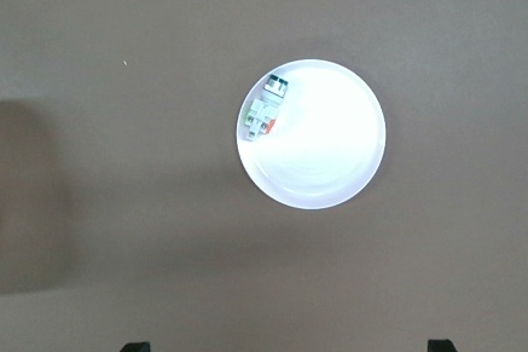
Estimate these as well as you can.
**Question:** Does the plate measure less than 40 centimeters from side to side?
Options: No | Yes
**Answer:** Yes

**Question:** What depth does the camera see the plate at?
Options: 28.9 centimeters | 59.5 centimeters
**Answer:** 59.5 centimeters

